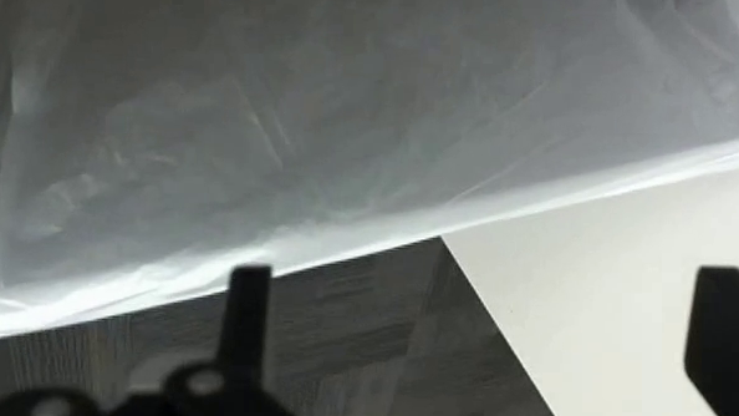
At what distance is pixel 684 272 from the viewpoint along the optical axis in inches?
24.55

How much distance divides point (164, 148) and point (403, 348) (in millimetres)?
1621

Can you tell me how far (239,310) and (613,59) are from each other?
369 mm

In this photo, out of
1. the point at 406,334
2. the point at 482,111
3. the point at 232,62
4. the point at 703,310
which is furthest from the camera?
the point at 406,334

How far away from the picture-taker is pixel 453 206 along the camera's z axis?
429 millimetres

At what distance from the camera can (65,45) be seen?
1.320 ft

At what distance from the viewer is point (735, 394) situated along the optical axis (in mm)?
150

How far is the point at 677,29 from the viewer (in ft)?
1.579

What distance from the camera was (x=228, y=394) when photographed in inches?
4.56

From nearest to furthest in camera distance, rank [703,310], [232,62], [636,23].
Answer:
[703,310]
[232,62]
[636,23]

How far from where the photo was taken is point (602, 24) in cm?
46.9

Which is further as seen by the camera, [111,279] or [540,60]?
[540,60]

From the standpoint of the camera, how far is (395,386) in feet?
6.802

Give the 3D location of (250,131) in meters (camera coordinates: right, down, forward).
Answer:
(-0.052, -0.034, 0.397)

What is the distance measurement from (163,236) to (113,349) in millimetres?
1374

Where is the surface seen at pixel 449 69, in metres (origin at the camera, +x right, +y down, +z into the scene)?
(0.038, -0.066, 0.438)

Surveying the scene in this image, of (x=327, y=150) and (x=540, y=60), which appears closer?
(x=327, y=150)

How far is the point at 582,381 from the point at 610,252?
0.127 meters

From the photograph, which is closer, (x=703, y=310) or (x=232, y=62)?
(x=703, y=310)

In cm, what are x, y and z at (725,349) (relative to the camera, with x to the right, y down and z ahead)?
(5.8, 2.3, 15.4)

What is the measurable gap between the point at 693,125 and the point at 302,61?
20.9cm

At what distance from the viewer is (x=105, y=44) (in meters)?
0.400

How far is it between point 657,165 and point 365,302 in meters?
1.331
